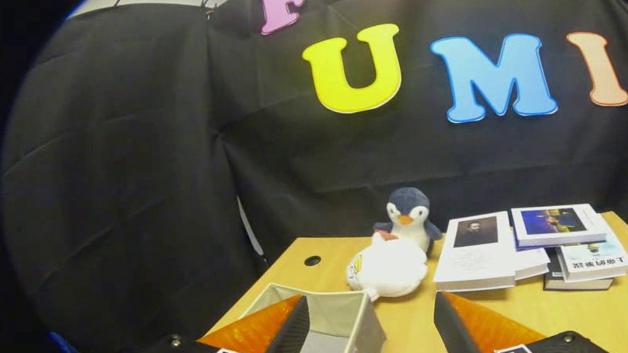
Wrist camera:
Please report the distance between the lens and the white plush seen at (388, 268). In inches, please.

18.4

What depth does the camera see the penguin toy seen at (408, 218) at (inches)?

21.5

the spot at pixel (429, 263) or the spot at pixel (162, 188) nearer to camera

spot at pixel (429, 263)

